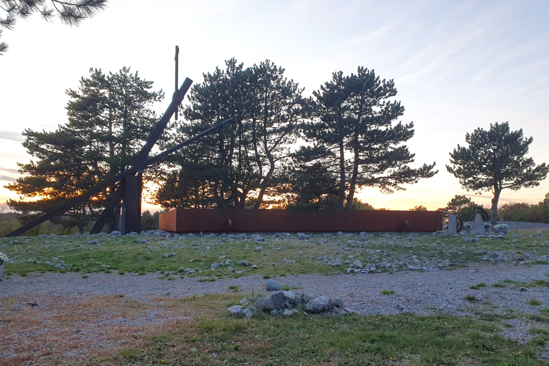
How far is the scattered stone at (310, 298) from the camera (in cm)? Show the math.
Opposite edges: (304, 302), (319, 294)
Real size ≈ 24.2 cm
Apparent size = sqrt((319 - 304)^2 + (302 - 294)^2) = 17 px
Focal length ≈ 390 px
Distance = focal length * real size / apparent size = 390 * 24.2 / 17 = 555.2 cm
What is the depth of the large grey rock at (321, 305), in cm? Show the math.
Opposite edges: (304, 308), (333, 301)
Real size ≈ 39.6 cm
Apparent size = sqrt((333 - 304)^2 + (308 - 301)^2) = 30 px
Distance = focal length * real size / apparent size = 390 * 39.6 / 30 = 514.8 cm
